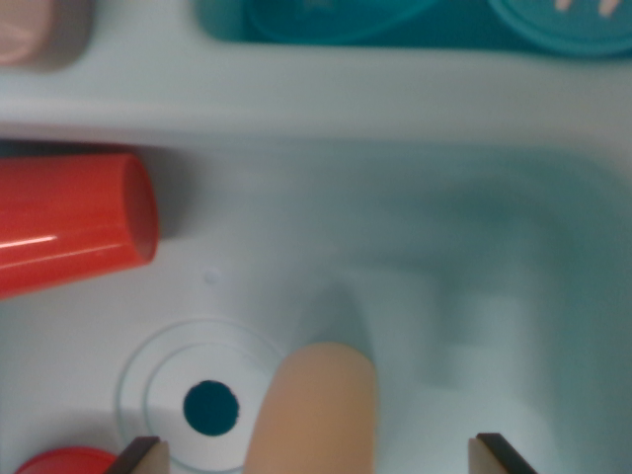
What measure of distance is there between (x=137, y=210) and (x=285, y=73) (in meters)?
0.07

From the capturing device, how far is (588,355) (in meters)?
0.15

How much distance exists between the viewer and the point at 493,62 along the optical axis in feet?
0.36

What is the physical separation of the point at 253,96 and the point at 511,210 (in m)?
0.09

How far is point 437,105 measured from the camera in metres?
0.11

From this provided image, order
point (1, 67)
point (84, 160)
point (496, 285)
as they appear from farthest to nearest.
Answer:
point (496, 285) → point (84, 160) → point (1, 67)

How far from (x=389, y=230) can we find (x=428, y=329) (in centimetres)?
3.2

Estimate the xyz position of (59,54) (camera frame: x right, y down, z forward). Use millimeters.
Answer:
(-46, -33, 108)

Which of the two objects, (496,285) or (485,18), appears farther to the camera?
(496,285)

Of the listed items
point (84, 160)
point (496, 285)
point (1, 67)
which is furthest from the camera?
point (496, 285)

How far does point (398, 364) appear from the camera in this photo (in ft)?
0.60

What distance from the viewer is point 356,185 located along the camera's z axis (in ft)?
0.58

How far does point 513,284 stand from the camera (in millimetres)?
177

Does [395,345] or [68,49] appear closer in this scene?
[68,49]

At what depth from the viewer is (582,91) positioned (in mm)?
108

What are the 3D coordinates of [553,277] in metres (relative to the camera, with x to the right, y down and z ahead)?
(0.064, 0.009, 0.167)

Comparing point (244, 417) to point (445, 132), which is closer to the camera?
point (445, 132)

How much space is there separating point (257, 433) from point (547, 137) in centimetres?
8.9

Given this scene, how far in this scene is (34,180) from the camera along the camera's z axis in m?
0.15

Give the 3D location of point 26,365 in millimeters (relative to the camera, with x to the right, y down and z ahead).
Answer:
(-92, 38, 191)

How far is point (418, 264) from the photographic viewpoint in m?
0.18

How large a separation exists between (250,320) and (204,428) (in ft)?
0.13

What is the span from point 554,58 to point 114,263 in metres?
0.11
